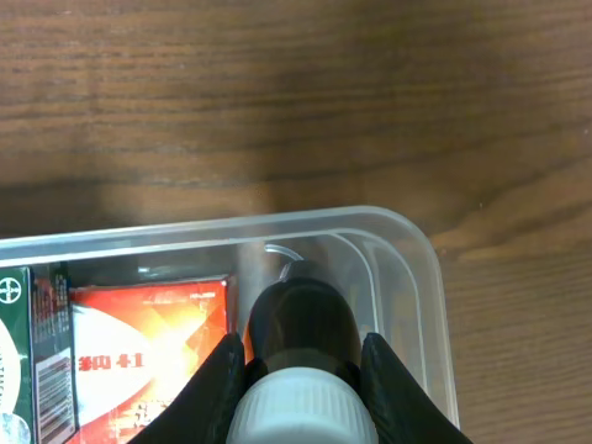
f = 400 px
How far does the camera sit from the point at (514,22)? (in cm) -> The point at (514,22) has a depth from the camera of 20.4 cm.
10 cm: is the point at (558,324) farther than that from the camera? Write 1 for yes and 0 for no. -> 1
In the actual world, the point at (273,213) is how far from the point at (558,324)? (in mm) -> In the real scene, the point at (273,213) and the point at (558,324) are separated by 163 mm, point to point.
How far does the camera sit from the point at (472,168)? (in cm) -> The range from the camera to the point at (472,168) is 20.3 cm.
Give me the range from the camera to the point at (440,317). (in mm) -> From the viewpoint of this photo, the point at (440,317) is 203 mm away.
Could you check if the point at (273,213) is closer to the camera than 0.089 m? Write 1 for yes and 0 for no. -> 0
